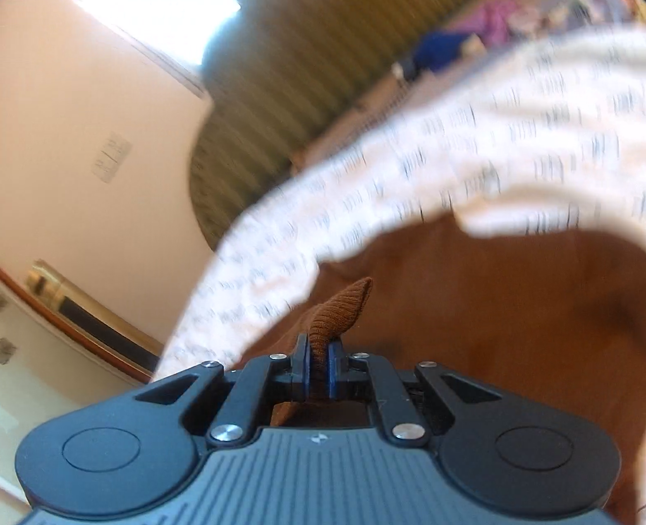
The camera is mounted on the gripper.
The point at 544,294 lies at roughly 0.157 meters from the camera.
The direct distance between the point at 380,239 and the point at 352,395 works out to 0.224 meters.
The scene depth at the point at 380,239 is 0.298 meters.
Depth comparison of the point at 283,263 and the point at 394,210: the farther is the point at 283,263.
Weighing the point at 410,483 against the point at 352,395 for camera distance, the nearer is the point at 410,483.
The range from the camera to the point at 315,138 is 0.993 meters.
